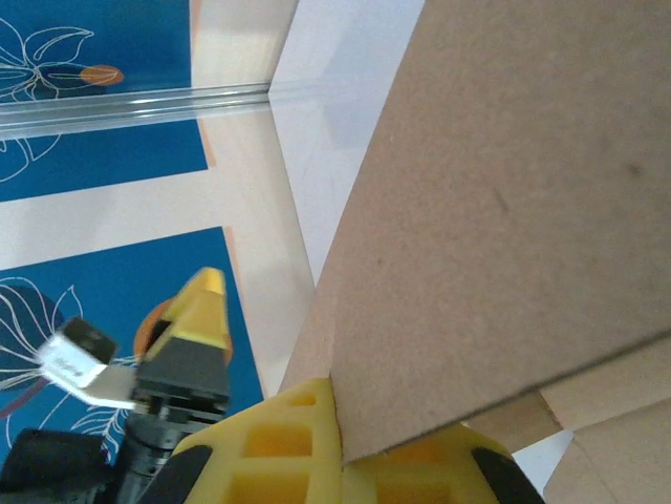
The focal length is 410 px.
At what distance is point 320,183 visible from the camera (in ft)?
1.928

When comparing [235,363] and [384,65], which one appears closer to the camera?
[384,65]

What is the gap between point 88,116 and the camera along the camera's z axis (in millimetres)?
688

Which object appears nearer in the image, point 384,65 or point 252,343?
point 384,65

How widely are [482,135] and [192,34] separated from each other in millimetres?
644

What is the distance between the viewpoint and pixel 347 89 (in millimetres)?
443

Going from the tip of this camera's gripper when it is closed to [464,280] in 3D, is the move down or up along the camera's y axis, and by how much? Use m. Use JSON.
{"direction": "up", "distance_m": 0.030}

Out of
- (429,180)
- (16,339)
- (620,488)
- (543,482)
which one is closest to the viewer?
(429,180)

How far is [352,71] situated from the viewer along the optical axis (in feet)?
1.382

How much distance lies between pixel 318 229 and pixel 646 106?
61.1 cm

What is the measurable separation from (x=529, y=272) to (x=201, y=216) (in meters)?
0.749

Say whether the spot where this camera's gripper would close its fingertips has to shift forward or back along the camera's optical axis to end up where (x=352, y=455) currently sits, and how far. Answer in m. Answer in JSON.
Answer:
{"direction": "back", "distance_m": 0.034}

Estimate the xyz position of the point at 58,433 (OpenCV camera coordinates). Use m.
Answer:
(-0.212, 0.139, 0.314)

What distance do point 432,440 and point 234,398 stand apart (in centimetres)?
72.3

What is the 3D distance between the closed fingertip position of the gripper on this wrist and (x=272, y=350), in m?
0.684

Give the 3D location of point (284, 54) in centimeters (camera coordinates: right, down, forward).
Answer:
(-7.3, -29.6, 61.4)

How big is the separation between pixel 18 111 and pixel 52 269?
0.255 metres

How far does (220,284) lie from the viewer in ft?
1.208

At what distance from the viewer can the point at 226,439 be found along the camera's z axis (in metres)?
0.065

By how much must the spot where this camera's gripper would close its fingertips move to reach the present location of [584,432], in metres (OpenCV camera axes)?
(0.147, 0.073, 0.147)

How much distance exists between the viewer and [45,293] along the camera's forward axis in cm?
65.4

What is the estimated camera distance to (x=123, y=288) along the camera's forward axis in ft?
2.266

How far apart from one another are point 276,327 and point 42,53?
0.539m

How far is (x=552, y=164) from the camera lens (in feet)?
0.143

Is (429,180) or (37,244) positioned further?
(37,244)

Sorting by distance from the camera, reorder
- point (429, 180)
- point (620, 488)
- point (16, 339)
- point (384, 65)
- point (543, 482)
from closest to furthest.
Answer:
point (429, 180), point (620, 488), point (543, 482), point (384, 65), point (16, 339)

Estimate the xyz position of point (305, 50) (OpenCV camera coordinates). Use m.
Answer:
(-0.036, -0.259, 0.529)
